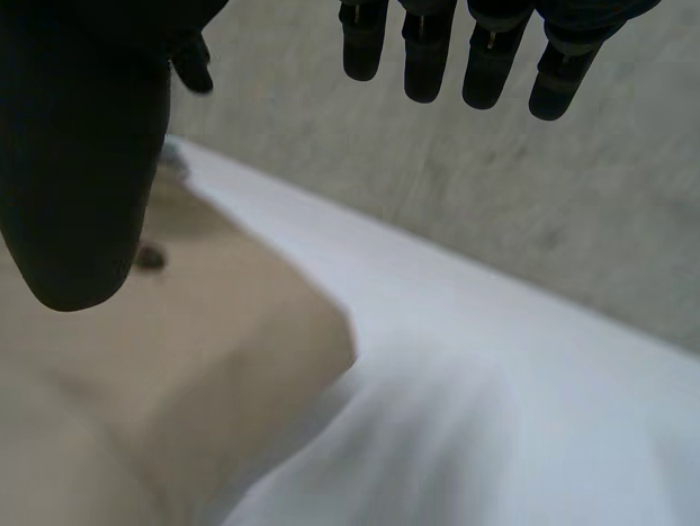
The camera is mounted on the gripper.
| the spot at pixel <341, 428> depth from viewpoint | 0.261 m. |
| the spot at pixel <601, 487> depth from viewpoint | 0.274 m. |
| the spot at pixel <270, 105> depth from viewpoint | 0.775 m. |
| the spot at pixel <640, 448> depth from viewpoint | 0.321 m. |
| the spot at pixel <666, 216> depth from viewpoint | 0.522 m. |
